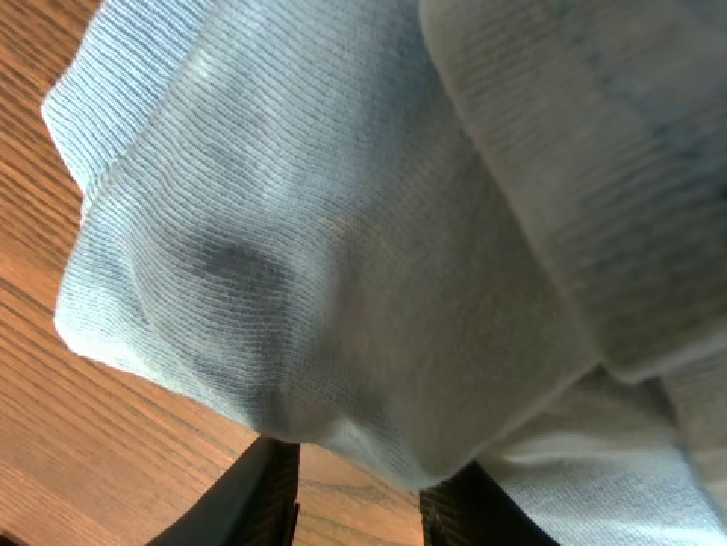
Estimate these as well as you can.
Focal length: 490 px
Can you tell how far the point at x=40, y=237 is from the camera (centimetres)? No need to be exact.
The depth is 11 cm.
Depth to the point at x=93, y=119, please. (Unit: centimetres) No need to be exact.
The depth is 8 cm.
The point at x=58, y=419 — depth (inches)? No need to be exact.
Its depth is about 6 in.
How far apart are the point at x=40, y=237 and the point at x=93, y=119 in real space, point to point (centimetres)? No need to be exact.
Approximately 4 cm.
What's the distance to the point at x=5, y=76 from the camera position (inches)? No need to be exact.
That's 3 in.
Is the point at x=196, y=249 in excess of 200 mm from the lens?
no
